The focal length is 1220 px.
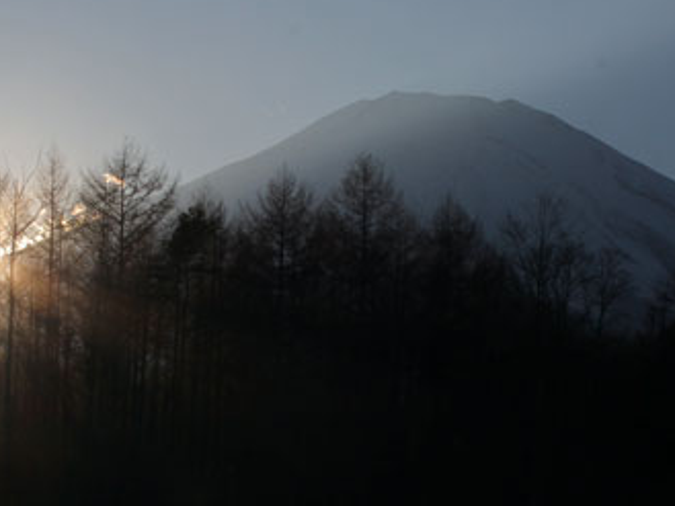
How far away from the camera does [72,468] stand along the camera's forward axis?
44.2m

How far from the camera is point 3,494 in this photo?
141ft

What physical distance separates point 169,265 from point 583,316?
19869mm

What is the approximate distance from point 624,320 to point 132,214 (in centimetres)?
3083

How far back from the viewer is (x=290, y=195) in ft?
159

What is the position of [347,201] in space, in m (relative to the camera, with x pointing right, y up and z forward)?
(0.40, 2.02, 48.95)

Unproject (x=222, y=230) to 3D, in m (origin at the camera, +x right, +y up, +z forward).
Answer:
(-4.66, 0.91, 49.75)

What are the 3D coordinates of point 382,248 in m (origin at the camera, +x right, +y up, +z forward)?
(1.80, 0.16, 49.10)

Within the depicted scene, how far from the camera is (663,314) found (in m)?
52.1

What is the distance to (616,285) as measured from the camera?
5662 cm

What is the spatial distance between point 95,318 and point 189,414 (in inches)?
218

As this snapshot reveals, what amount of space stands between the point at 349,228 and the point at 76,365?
12.0 m

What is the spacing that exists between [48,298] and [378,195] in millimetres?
13479

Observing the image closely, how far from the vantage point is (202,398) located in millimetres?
48634

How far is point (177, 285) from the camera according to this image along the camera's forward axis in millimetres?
46921

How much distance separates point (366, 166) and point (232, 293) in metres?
7.36

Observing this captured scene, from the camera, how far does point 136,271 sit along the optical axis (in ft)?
147

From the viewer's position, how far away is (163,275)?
149 feet
